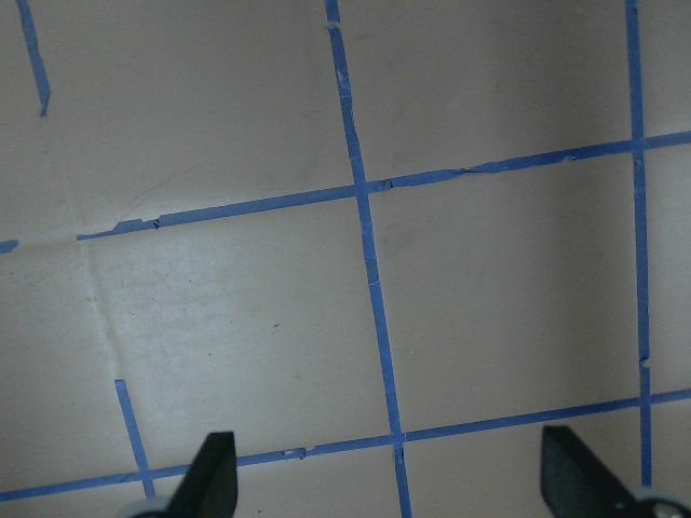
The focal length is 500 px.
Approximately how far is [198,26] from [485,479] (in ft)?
1.599

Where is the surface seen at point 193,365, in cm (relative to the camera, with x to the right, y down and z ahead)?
(-14.6, 10.1, 46.1)

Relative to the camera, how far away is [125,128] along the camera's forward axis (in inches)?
16.40

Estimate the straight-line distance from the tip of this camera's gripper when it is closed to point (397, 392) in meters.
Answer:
0.320

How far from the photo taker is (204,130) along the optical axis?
1.371 ft

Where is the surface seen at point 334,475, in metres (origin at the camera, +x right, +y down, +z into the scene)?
(-0.017, 0.215, 0.488)

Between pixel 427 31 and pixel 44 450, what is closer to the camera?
pixel 427 31

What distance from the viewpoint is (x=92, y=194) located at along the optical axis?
1.402 ft

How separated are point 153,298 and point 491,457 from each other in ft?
1.160

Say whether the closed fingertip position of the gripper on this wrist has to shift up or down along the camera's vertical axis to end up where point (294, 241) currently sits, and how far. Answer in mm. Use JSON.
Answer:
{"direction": "up", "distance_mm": 73}

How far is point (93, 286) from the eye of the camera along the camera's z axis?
1.457ft

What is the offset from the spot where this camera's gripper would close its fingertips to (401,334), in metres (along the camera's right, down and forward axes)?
(0.034, 0.012, 0.299)

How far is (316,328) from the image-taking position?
17.95 inches

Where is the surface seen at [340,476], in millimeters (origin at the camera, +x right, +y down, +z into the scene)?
(-11, 216, 488)

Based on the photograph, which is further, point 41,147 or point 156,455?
point 156,455

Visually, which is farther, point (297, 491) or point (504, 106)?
point (297, 491)

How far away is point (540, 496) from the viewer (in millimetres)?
496

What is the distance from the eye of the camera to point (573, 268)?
448 millimetres

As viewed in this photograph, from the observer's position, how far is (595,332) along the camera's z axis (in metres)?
0.461

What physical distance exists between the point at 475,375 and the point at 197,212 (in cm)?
29.4

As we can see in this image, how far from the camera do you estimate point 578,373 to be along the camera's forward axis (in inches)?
18.48

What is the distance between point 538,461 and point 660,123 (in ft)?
1.085

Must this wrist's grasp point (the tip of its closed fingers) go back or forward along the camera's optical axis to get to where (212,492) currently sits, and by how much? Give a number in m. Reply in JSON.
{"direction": "back", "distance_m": 0.038}

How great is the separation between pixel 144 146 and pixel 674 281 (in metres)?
0.483

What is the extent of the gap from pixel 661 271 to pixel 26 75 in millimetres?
571
